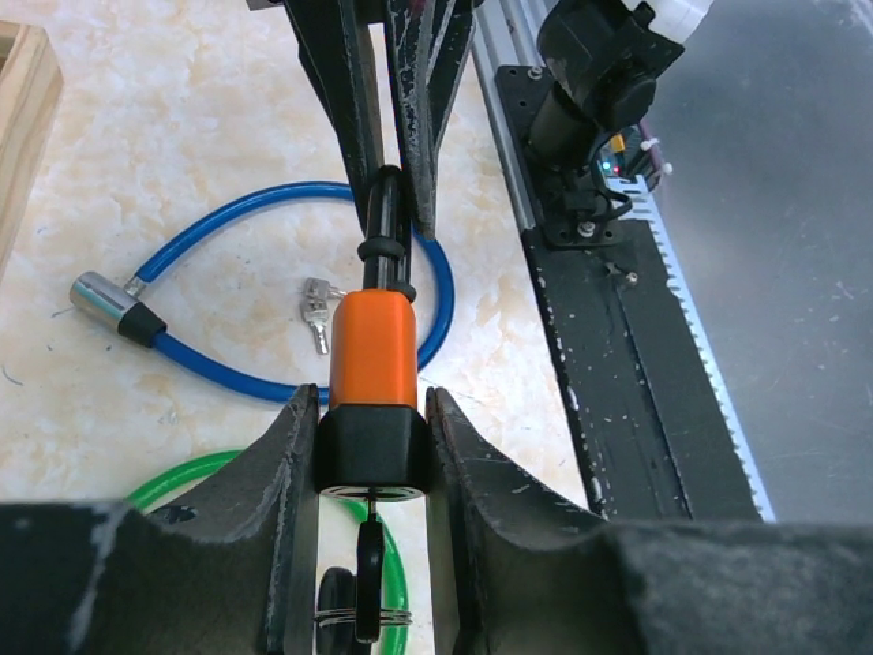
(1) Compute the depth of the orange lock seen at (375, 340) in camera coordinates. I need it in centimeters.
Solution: 12.3 centimeters
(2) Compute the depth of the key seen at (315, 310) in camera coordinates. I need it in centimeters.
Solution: 41.4 centimeters
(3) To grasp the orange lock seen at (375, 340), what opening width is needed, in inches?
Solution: 0.7 inches
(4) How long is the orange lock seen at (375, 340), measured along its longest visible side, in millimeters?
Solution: 25 millimeters
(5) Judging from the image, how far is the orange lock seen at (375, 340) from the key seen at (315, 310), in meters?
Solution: 0.294 meters
